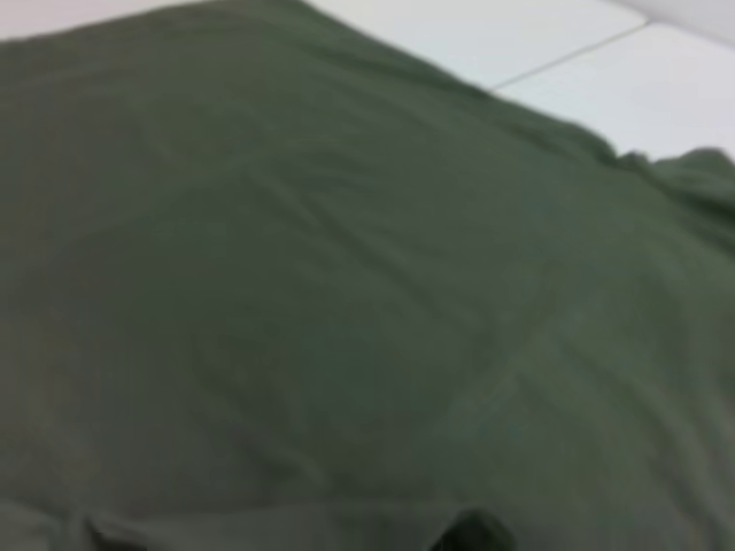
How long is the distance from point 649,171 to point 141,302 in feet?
1.281

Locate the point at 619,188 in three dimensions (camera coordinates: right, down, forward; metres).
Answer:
(0.192, -0.067, 0.519)

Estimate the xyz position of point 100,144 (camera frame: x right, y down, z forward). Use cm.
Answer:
(-17.1, -9.0, 46.6)

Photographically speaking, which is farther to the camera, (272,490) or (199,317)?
(199,317)

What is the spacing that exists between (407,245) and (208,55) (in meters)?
0.280

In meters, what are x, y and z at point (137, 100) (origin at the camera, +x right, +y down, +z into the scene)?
(-0.163, -0.132, 0.518)

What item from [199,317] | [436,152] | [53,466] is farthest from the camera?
[436,152]

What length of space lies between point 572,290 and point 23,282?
30.3 cm

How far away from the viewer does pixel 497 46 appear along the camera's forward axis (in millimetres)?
706

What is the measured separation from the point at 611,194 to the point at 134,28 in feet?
1.380

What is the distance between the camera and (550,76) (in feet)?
2.195

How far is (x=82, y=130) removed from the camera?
0.477m

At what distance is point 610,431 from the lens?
337 mm

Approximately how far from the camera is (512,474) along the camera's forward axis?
309mm

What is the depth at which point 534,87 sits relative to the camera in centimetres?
64.5

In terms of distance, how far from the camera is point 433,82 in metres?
0.620

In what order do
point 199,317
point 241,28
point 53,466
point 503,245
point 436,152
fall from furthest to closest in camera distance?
point 241,28 > point 436,152 > point 503,245 > point 199,317 > point 53,466

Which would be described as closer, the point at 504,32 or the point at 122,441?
the point at 122,441

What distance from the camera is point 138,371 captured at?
32.6cm

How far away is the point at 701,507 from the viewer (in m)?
0.309

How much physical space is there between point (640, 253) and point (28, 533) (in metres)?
0.379

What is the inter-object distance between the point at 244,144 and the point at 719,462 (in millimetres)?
349
